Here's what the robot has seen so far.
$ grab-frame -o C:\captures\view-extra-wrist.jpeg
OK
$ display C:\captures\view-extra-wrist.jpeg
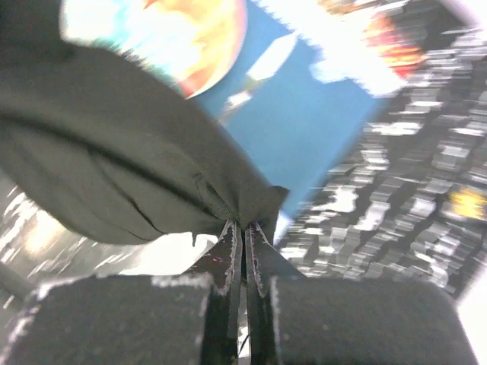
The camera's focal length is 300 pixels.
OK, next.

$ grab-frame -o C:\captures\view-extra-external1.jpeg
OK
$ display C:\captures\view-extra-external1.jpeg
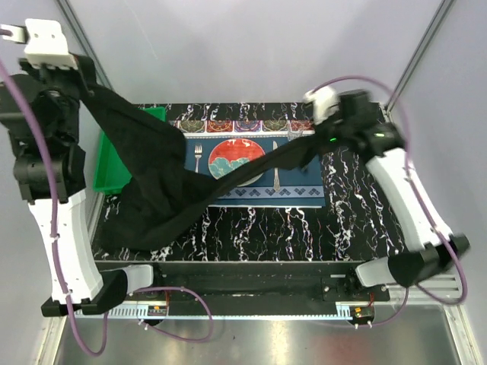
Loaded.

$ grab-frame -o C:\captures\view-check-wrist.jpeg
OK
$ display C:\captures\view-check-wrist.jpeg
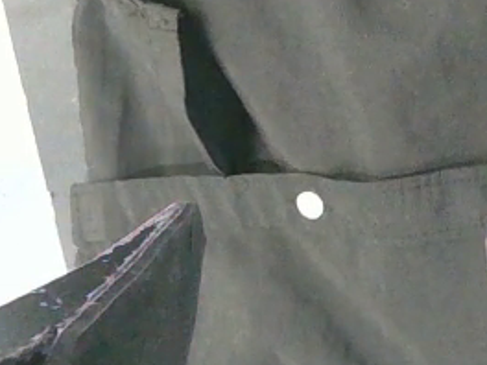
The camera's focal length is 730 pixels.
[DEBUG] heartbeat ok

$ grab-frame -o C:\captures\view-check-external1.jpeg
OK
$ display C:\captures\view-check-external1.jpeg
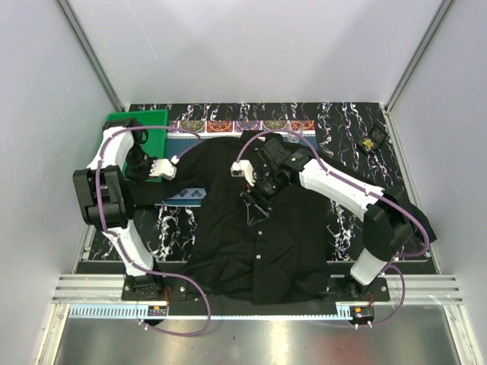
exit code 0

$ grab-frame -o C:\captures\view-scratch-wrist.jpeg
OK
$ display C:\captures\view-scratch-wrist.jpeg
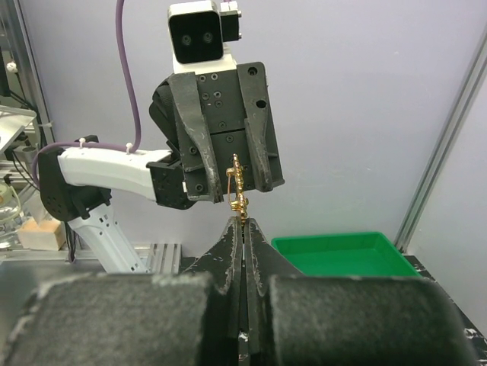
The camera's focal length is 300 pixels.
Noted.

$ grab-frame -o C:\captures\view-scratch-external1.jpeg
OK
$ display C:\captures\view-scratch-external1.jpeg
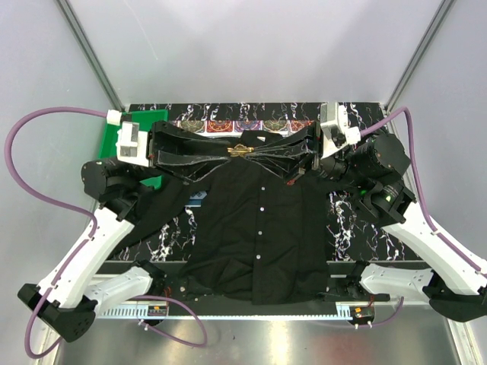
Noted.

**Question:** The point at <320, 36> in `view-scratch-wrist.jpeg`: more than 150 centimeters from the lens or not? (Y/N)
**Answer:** N.

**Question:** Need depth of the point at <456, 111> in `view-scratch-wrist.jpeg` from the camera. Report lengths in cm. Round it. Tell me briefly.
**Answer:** Roughly 77 centimeters from the viewpoint.

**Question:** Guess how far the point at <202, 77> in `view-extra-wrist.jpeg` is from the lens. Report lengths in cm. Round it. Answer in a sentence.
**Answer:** The camera is 40 centimeters from the point at <202, 77> in `view-extra-wrist.jpeg`.

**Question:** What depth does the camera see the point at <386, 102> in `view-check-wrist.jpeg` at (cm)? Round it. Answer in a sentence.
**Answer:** The point at <386, 102> in `view-check-wrist.jpeg` sits about 26 centimeters away.

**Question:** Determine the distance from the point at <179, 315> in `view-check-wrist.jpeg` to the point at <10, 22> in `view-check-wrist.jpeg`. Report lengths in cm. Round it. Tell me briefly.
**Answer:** Roughly 30 centimeters in a straight line.

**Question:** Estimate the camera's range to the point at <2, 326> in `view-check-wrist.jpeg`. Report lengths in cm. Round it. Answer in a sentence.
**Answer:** It's about 9 centimeters away.

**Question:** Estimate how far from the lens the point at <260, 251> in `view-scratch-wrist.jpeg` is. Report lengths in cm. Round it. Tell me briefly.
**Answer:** Somewhere near 10 centimeters.

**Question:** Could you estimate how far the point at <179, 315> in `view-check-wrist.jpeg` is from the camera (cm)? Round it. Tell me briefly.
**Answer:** 13 centimeters from the camera.

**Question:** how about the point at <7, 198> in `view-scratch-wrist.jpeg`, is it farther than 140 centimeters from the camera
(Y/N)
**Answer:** N.

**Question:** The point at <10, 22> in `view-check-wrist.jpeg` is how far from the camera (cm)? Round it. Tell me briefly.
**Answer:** 39 centimeters.

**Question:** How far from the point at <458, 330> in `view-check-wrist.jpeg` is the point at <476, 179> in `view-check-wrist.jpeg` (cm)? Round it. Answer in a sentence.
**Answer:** I'd say 6 centimeters.

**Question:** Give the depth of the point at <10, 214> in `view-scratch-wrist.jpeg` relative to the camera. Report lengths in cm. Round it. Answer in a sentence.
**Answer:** The camera is 83 centimeters from the point at <10, 214> in `view-scratch-wrist.jpeg`.

